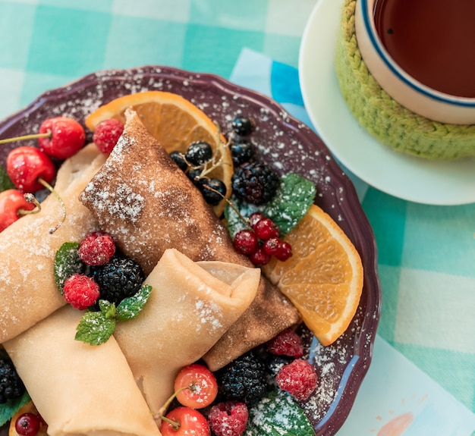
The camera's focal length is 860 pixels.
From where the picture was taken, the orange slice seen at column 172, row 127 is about 417 mm away.
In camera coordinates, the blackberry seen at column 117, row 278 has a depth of 385 mm.
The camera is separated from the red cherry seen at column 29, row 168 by 410 mm.
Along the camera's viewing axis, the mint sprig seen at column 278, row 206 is 408 mm out.
